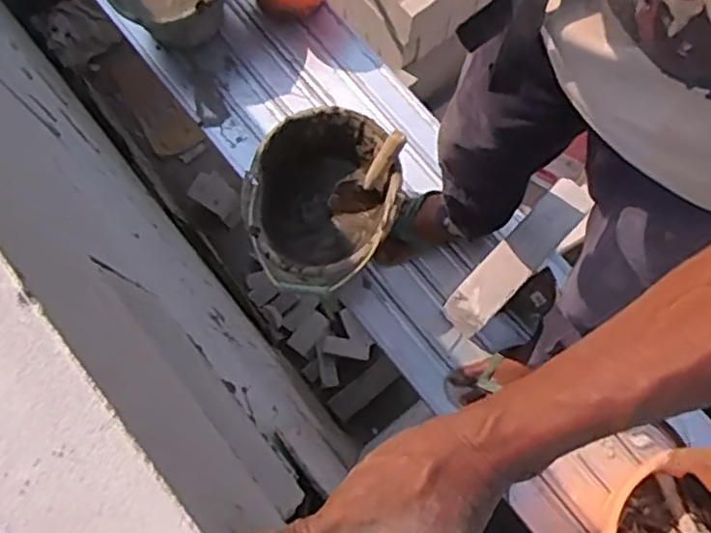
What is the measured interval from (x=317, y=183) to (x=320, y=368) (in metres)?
1.651

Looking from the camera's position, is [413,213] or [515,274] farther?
[413,213]

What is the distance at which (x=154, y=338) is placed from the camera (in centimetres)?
69.0

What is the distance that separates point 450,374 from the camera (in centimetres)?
123.1

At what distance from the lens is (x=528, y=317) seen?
123.8cm

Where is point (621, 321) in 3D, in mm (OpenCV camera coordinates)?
(131, 27, 334)

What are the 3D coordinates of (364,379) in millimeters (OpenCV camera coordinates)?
(39, 480, 2864)

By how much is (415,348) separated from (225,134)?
0.561 meters

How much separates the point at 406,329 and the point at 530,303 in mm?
233

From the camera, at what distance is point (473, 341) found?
4.052 feet

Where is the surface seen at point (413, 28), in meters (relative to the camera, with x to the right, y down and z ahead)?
(0.207, -0.845, 2.402)

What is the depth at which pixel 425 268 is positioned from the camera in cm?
127.6

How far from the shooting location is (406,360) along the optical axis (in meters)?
1.246

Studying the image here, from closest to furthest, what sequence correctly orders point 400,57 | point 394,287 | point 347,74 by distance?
point 394,287
point 347,74
point 400,57

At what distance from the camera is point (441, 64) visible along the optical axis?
95.65 inches

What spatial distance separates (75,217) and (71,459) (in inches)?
50.09

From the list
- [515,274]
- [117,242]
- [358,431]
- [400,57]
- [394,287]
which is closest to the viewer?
[515,274]

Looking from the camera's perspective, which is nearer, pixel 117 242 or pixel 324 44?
pixel 324 44

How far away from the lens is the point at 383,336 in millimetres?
1253

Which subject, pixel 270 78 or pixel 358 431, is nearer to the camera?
pixel 270 78

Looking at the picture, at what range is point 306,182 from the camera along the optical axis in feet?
4.075

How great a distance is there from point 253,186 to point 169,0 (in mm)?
412

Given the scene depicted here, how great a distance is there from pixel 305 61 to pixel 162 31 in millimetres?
282
